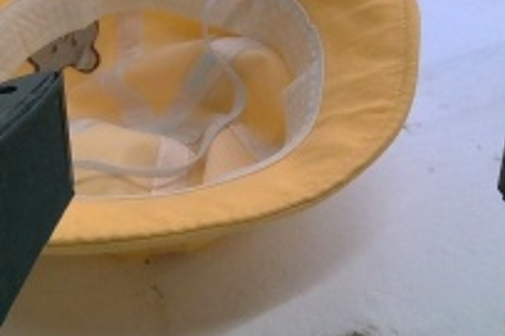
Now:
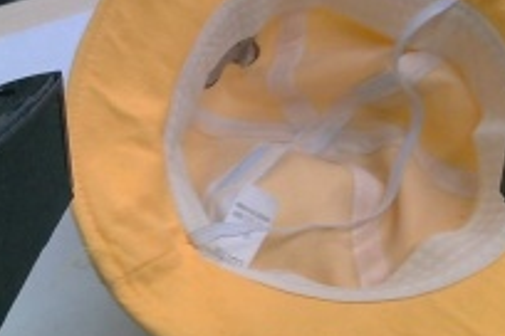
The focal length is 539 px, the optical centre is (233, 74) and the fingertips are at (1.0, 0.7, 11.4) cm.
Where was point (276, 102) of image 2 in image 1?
[115, 107]
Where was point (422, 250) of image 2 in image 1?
[209, 180]
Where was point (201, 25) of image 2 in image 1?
out of view
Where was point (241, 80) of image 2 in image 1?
[82, 84]
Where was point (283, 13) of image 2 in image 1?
[117, 14]
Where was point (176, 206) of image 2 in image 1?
out of view
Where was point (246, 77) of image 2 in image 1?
[86, 82]
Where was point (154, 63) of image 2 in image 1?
out of view
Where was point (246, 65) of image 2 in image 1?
[86, 70]
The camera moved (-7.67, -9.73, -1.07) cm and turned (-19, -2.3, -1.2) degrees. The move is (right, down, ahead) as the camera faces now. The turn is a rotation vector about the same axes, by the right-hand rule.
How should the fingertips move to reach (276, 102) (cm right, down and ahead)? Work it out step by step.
Same point in image 1: (115, 107)
Lens distortion: small
With the camera's turn undone = (115, 107) rotated by (19, 2.3, 1.2) degrees = (135, -77)
Shift in y = -77 - 102 = -179 px
Pixels from centre = -77 - 74 = -151 px
Depth = (focal length * move down - pixels from centre * move ahead) / shift = (539 * (-9.73) - (-151) * (-1.07)) / (-179) = (-5244.47 - 161.57) / (-179) = -5406.04 / (-179) = 30.2 cm
Right of the camera = (x - centre x) * depth / focal length = (276 - 233) * 30.2 / 539 = 2.4 cm
Down from the camera = (y - centre y) * depth / focal length = (102 - 74) * 30.2 / 539 = 1.6 cm
Offset = (right, down, depth) - fingertips = (2.4, 1.6, 30.2) - (1.0, 0.7, 11.4) = (1.4, 0.9, 18.8) cm
If I closed now, would that point be between the fingertips? no
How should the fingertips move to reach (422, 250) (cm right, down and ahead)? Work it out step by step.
Same point in image 1: (209, 180)
Lens distortion: small
With the camera's turn undone = (209, 180) rotated by (19, 2.3, 1.2) degrees = (231, -1)
Shift in y = -1 - 250 = -251 px
Pixels from centre = -1 - 74 = -75 px
Depth = (focal length * move down - pixels from centre * move ahead) / shift = (539 * (-9.73) - (-75) * (-1.07)) / (-251) = (-5244.47 - 80.25) / (-251) = -5324.72 / (-251) = 21.2 cm
Right of the camera = (x - centre x) * depth / focal length = (422 - 233) * 21.2 / 539 = 7.4 cm
Down from the camera = (y - centre y) * depth / focal length = (250 - 74) * 21.2 / 539 = 6.9 cm
Offset = (right, down, depth) - fingertips = (7.4, 6.9, 21.2) - (1.0, 0.7, 11.4) = (6.4, 6.2, 9.8) cm
If I closed now, would that point be between the fingertips? no
